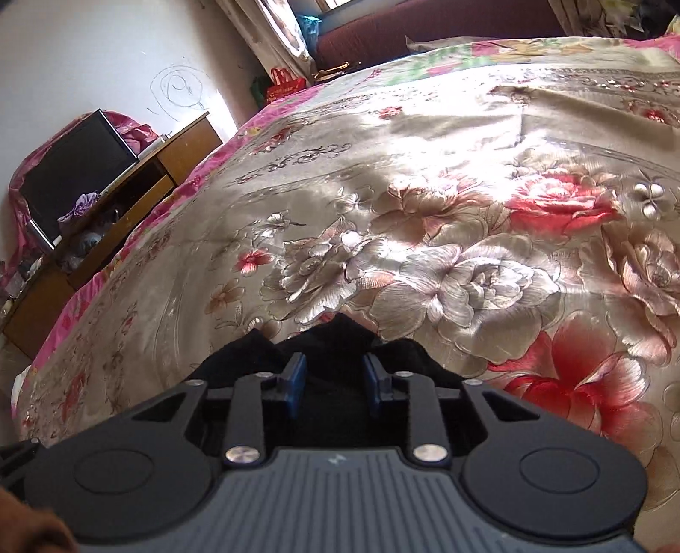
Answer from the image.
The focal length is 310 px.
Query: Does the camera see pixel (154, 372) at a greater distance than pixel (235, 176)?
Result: nope
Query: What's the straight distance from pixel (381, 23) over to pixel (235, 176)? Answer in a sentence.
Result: Pixel (381, 23) and pixel (235, 176) sit about 1.741 m from each other.
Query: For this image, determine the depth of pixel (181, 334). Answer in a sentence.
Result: In camera coordinates, pixel (181, 334) has a depth of 0.264 m.
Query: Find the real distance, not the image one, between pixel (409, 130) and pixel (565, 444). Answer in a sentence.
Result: The actual distance between pixel (409, 130) and pixel (565, 444) is close to 0.404 m.
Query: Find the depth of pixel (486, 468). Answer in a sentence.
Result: In camera coordinates, pixel (486, 468) has a depth of 0.049 m.
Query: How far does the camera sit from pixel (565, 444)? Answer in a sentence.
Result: Relative to the camera, pixel (565, 444) sits at a depth of 0.049 m.
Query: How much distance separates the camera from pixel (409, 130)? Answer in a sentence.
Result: In this image, the depth of pixel (409, 130) is roughly 0.380 m.
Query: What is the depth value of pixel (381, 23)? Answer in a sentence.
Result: By my estimate, pixel (381, 23) is 1.475 m from the camera.
